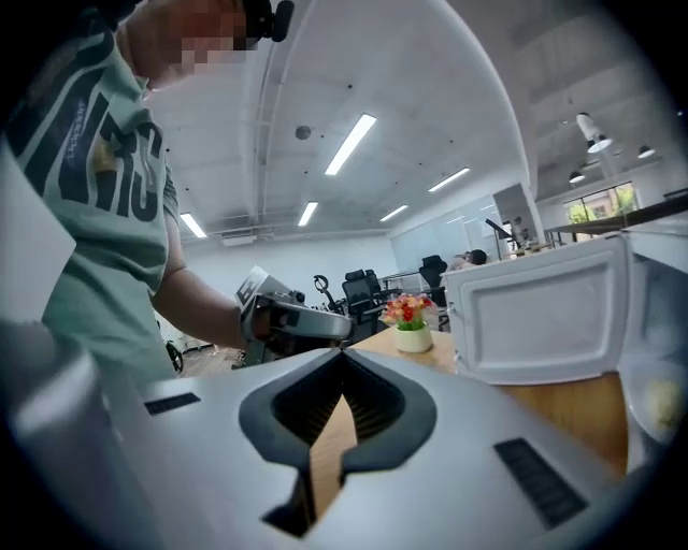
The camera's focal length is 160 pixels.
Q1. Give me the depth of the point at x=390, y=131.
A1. 2.589 meters

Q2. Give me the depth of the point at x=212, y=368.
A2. 2.520 meters

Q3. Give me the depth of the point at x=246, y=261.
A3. 4.786 meters

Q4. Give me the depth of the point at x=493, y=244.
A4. 3.494 meters

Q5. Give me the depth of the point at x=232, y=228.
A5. 4.081 meters

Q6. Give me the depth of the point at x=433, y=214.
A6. 4.902 meters

